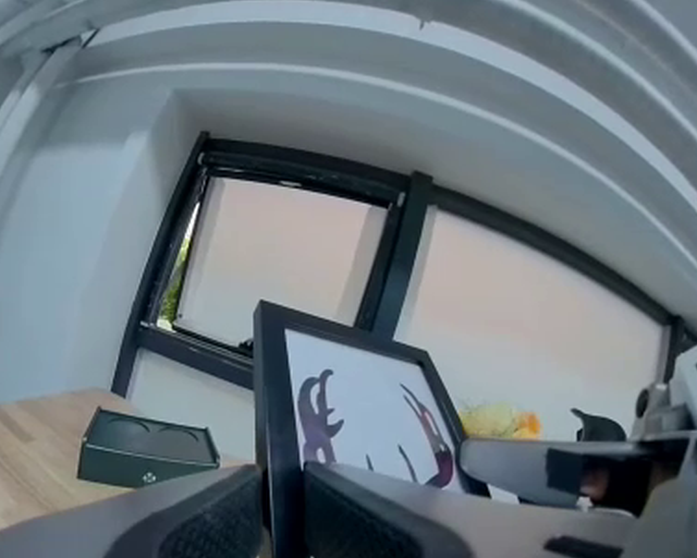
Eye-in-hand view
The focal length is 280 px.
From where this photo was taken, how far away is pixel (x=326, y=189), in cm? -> Approximately 107.0 cm.
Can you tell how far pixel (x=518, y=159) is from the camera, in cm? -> 87.3 cm.
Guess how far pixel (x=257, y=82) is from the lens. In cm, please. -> It's about 82.9 cm away.
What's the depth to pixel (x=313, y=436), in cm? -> Estimated at 11.7 cm.
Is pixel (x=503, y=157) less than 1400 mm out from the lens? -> yes
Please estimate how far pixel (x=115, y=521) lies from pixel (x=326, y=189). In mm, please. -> About 1109 mm apart.
